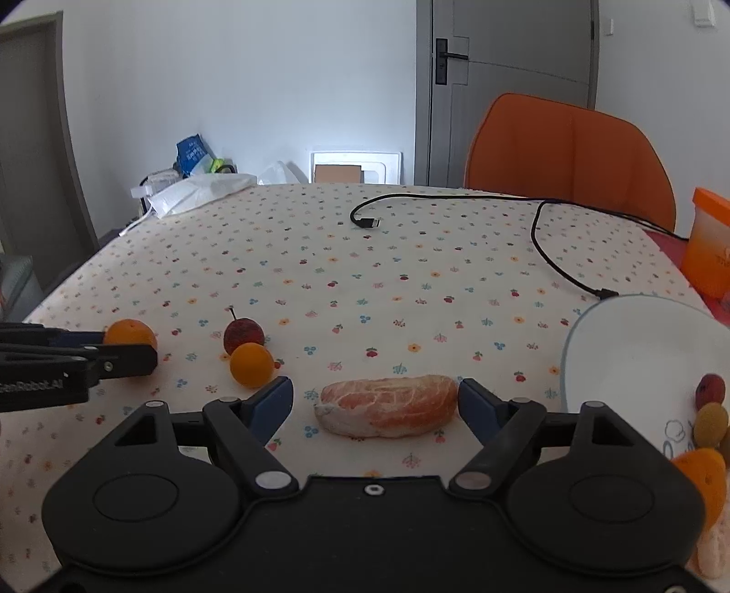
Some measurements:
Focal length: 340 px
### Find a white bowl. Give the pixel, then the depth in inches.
x=607, y=351, 6.2in

